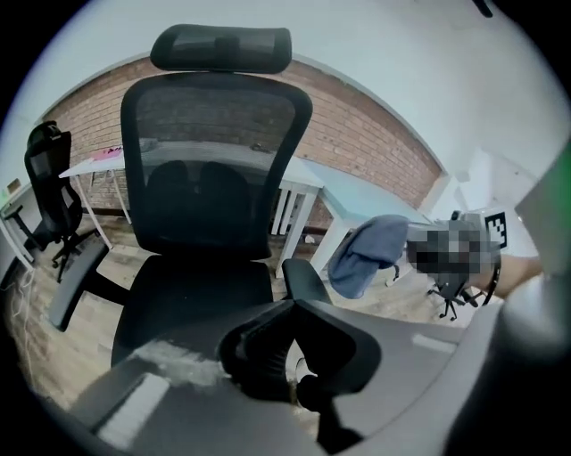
- how far away is the surface at [383, 168] from the surface at [249, 301]
Roughly is fine. Don't use digits.
- one thousand five hundred forty-eight millimetres
- If you stretched a string from the surface at [314, 170] straight to the surface at [276, 162], how long would it be? Roughly is fine. Don't use digits.
- four hundred seventy millimetres
- Determine whether the surface at [387, 129] or the surface at [249, 301] is closer to the camera.
- the surface at [249, 301]
- Tell me the distance between the surface at [336, 220] and the surface at [307, 134]. Roughly is fine. Don't use digits.
- seven hundred eighty-eight millimetres
- Guess how far the surface at [314, 170] is from the lens. Roughly is fine. Don't use digits.
- seven hundred eleven millimetres
- Quick one: the surface at [383, 168] nearer the lens than the surface at [307, 134]? (yes/no)
- no
